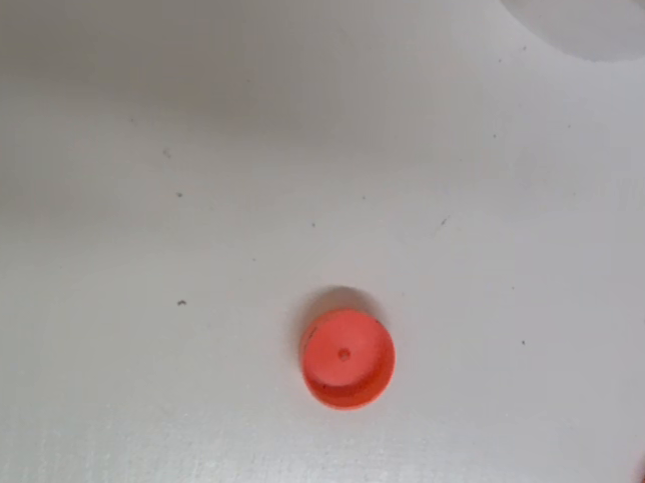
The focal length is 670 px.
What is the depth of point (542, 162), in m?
0.200
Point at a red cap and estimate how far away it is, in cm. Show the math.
Location: (349, 341)
Edge pixels: (347, 309), (347, 408)
Size in the image = 408 - 309 = 99 px
Real size ≈ 2.6 cm
Depth = focal length * real size / size in the image = 670 * 2.6 / 99 = 17.6 cm
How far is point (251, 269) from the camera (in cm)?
17.8
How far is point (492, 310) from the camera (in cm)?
20.4
